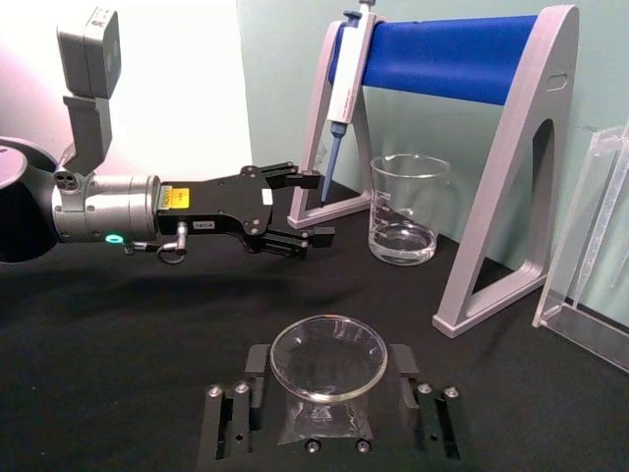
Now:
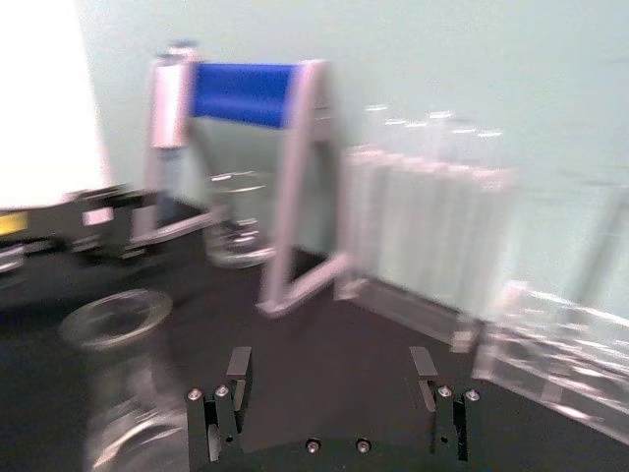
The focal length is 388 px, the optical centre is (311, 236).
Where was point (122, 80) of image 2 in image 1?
[282, 51]
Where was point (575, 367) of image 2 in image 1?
out of view
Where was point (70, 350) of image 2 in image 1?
[225, 333]
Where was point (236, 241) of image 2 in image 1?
[401, 233]
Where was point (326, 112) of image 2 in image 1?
[561, 81]
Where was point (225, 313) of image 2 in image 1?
[388, 318]
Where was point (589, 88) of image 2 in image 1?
out of view
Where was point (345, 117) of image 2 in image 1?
[572, 90]
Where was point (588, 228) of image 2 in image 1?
out of view
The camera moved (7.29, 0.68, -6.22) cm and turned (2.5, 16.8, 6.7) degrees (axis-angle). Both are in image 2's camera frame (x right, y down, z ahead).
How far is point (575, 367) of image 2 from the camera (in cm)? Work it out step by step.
Match in image 1: out of view, so can't triangulate
Depth by eye ≈ 36.3 cm
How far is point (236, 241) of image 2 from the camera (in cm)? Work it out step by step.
Match in image 1: (401, 233)
Lens distortion: small
Without the rotation = (401, 233) rotated by (-2.5, -16.8, -6.7) degrees = (286, 246)
Shift in x = 286 − 236 = 50 px
Pixels from centre = 286 − 311 = -25 px
Depth = (focal length × move right − pixels from centre × move ahead) / shift = (388 × 7.29 − (-25) × (-6.22)) / 50 = (2828.52 − 155.5) / 50 = 2673.02 / 50 = 53.5 cm
